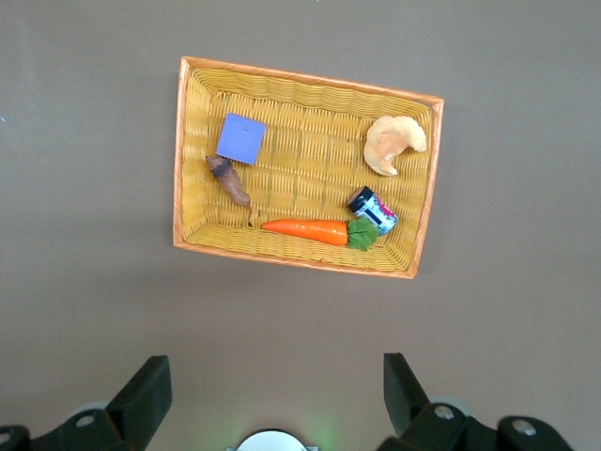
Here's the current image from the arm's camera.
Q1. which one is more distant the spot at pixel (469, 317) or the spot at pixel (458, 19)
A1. spot at pixel (469, 317)

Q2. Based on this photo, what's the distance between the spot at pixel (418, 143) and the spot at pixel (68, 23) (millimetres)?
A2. 575

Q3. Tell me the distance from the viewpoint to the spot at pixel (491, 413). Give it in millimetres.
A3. 713

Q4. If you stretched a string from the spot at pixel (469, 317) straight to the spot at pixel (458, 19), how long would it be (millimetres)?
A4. 514

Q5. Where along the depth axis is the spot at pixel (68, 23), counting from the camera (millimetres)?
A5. 562

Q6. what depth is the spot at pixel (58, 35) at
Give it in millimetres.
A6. 565

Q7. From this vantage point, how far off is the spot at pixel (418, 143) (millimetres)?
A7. 554

